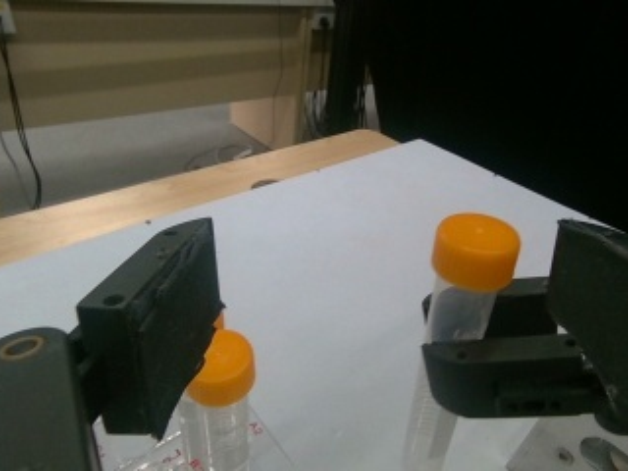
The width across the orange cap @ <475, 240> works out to 1.9 cm.
